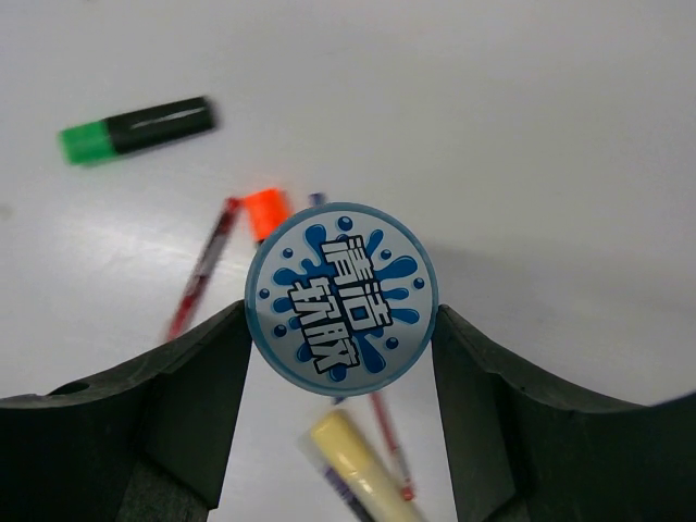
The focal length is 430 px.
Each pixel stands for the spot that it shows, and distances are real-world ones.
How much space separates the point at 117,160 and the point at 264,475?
0.251m

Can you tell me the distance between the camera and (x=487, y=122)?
0.311 metres

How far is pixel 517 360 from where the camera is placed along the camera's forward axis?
0.094 meters

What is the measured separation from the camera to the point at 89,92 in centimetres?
30.8

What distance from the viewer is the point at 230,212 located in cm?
30.5

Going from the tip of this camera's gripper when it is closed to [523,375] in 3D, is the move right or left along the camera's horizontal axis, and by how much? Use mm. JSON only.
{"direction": "right", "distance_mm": 39}

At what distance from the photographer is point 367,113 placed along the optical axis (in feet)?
1.016

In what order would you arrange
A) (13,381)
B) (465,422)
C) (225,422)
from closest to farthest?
(465,422)
(225,422)
(13,381)

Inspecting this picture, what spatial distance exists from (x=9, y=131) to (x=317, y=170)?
226 millimetres

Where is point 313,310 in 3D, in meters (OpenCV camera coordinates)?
(-0.014, 0.016, 0.132)

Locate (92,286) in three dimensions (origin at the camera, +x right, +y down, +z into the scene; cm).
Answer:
(-19.0, 2.1, 30.4)

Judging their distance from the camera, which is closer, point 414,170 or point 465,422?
point 465,422

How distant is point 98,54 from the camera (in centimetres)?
30.9

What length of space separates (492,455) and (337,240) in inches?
2.94

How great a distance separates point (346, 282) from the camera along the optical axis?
0.133 meters

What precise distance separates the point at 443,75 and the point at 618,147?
0.457 feet

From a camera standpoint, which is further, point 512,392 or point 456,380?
point 456,380

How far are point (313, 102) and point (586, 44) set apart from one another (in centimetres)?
20.7

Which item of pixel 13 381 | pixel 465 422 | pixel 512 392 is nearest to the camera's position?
pixel 512 392

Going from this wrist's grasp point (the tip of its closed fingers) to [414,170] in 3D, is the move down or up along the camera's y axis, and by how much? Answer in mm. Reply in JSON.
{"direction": "up", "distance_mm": 83}

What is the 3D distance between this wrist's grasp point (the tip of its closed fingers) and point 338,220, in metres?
0.035

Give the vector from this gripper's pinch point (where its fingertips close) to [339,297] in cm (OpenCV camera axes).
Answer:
(0.0, -0.7, -1.6)

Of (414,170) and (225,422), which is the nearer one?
(225,422)

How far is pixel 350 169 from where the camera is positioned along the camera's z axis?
0.309 meters

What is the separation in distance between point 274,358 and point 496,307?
0.216 metres

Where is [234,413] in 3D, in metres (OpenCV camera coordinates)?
(-0.037, 0.047, 0.129)

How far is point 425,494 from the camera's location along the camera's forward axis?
11.95 inches
